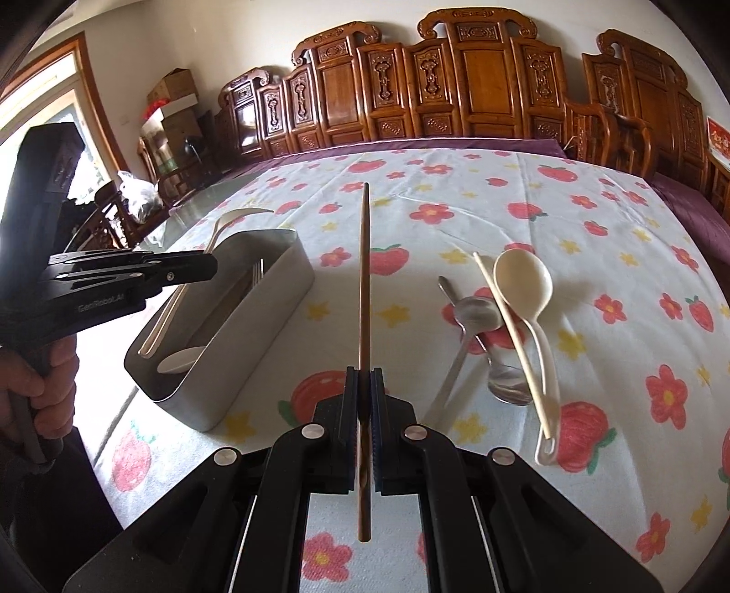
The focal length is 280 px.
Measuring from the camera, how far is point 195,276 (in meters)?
0.16

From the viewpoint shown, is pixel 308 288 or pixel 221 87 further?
pixel 221 87

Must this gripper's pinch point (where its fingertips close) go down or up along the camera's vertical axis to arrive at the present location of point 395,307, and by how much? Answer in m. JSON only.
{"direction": "up", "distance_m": 0.037}

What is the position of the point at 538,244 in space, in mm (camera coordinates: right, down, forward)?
(187, -68, 254)

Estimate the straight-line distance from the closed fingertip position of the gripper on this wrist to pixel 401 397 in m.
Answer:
0.06

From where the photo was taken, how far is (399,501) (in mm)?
134

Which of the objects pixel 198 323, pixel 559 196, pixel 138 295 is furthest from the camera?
pixel 559 196

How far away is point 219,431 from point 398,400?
170 millimetres

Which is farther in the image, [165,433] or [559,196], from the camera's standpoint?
[559,196]

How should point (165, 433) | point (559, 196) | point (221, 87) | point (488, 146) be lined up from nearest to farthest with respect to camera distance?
point (165, 433)
point (559, 196)
point (488, 146)
point (221, 87)

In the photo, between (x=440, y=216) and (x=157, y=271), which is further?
(x=440, y=216)

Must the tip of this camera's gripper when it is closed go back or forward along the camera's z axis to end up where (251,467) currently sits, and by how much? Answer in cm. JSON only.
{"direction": "back", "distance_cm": 5.9}

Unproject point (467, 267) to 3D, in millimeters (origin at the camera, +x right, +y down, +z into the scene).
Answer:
(100, -39, 254)

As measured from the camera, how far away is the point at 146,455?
7.03 inches

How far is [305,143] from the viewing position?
1.33 meters

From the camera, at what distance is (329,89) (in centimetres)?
109.7

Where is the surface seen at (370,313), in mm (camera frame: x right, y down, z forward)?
(6, 4, 243)

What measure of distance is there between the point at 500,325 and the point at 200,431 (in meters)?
0.26

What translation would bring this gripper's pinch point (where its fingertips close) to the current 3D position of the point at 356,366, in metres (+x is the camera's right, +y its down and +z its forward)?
(-0.006, 0.008, 0.078)

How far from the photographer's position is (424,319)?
0.22m

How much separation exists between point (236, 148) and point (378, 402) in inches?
79.87

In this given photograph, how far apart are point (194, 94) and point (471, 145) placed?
1.94 m

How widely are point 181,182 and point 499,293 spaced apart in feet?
6.41

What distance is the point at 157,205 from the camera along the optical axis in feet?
4.67

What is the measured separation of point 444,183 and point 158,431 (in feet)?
1.62

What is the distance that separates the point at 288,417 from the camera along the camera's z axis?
0.622 ft

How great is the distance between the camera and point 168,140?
1.31m
